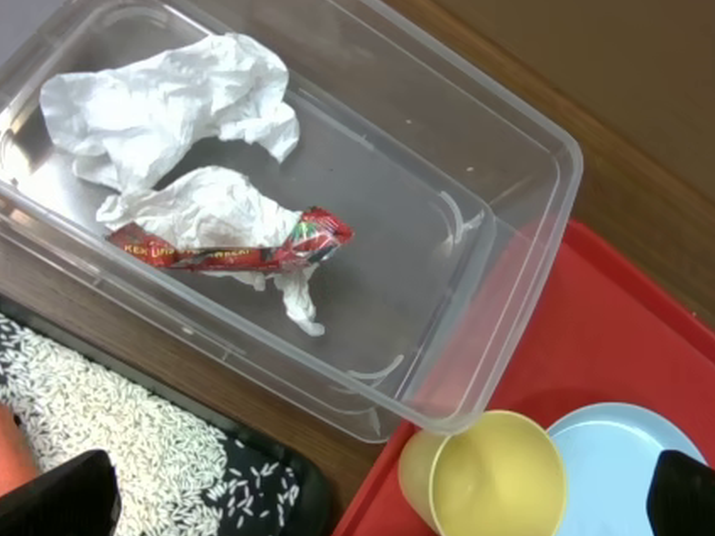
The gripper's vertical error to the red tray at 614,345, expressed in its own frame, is 15.2 cm down.
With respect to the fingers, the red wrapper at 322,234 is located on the left.
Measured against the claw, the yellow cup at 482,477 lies right.
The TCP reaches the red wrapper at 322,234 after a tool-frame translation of 3.6 cm left, 3.5 cm down and 21.3 cm forward.
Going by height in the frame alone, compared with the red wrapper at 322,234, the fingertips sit lower.
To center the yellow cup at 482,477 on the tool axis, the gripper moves 5.7 cm right and 17.6 cm down.
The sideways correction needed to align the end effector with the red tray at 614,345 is 17.3 cm right.
